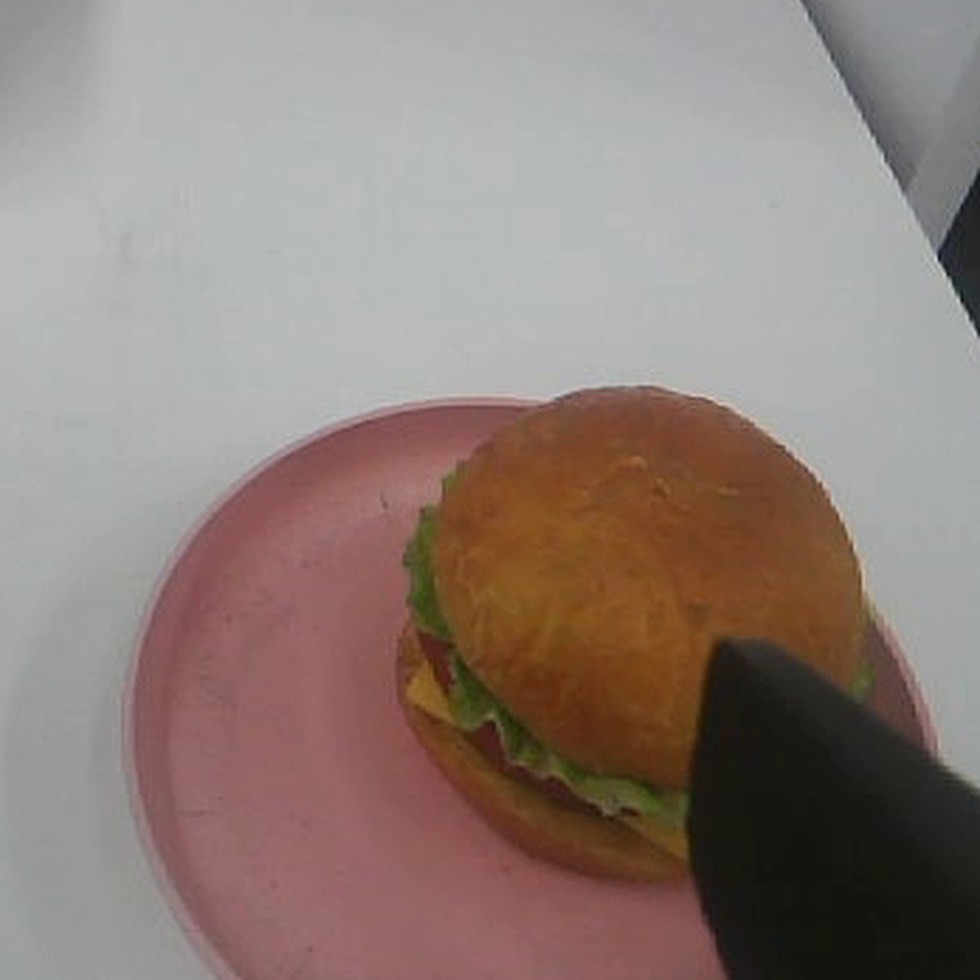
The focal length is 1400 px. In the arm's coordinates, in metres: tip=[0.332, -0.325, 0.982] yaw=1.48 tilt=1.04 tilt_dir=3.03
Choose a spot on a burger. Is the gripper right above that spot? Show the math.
Burger: at (626, 626)
Where the gripper would land: below the picture
Error right in the picture ~ 0.082 m
Error up in the picture ~ 0.095 m
Picture right, in the arm's axes = (cos(yaw), sin(yaw)) = (cos(1.48), sin(1.48)) = (0.091, 0.996)
Picture up, in the arm's axes = (-sin(yaw), cos(yaw)) = (-0.996, 0.091)
Move = error right * picture right + error up * picture up = 0.082 * (0.091, 0.996) + 0.095 * (-0.996, 0.091) = (-0.087, 0.090) m
Target = tip + move = (0.332, -0.325) + (-0.087, 0.090) = (0.245, -0.235) m
Distance to move = sqrt((-0.087)**2 + 0.090**2) = 0.125 m
Lined up (within 0.02 m)? 0.125 >= 0.02, so no
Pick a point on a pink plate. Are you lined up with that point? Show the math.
Pink plate: at (266, 775)
Where the gripper would land: below the picture
Error right in the picture ~ 0.006 m
Error up in the picture ~ 0.097 m
Picture right, in the arm's axes = (cos(yaw), sin(yaw)) = (cos(1.48), sin(1.48)) = (0.091, 0.996)
Picture up, in the arm's axes = (-sin(yaw), cos(yaw)) = (-0.996, 0.091)
Move = error right * picture right + error up * picture up = 0.006 * (0.091, 0.996) + 0.097 * (-0.996, 0.091) = (-0.096, 0.015) m
Target = tip + move = (0.332, -0.325) + (-0.096, 0.015) = (0.236, -0.310) m
Distance to move = sqrt((-0.096)**2 + 0.015**2) = 0.097 m
Lined up (within 0.02 m)? 0.097 >= 0.02, so no
